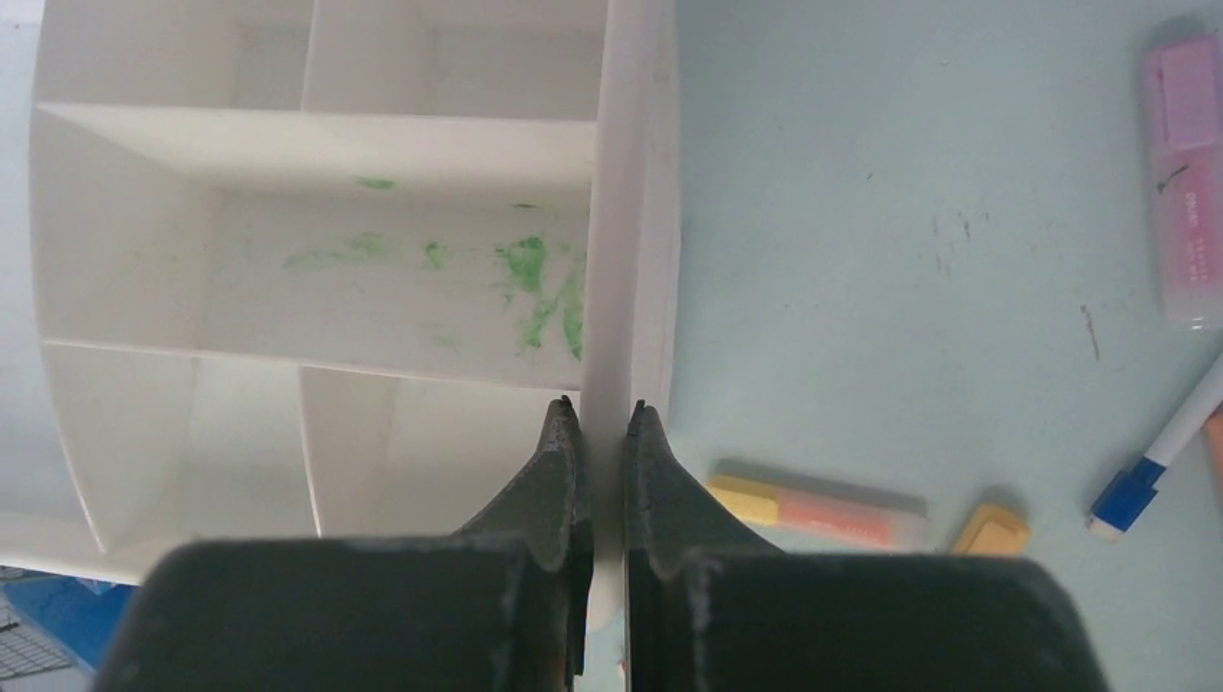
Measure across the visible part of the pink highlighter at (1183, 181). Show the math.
Real size ~ 11.4 cm
Edges: (1183, 42), (1183, 323)
Size in pixels = 323 - 42 = 281 px
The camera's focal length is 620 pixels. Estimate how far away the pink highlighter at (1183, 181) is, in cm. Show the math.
Depth = focal length * real size / size in pixels = 620 * 11.4 / 281 = 25.2 cm
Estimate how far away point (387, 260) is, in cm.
19.0
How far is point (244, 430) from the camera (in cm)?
21.1
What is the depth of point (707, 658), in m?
0.033
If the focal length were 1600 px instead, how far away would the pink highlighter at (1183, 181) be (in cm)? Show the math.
Depth = focal length * real size / size in pixels = 1600 * 11.4 / 281 = 64.9 cm
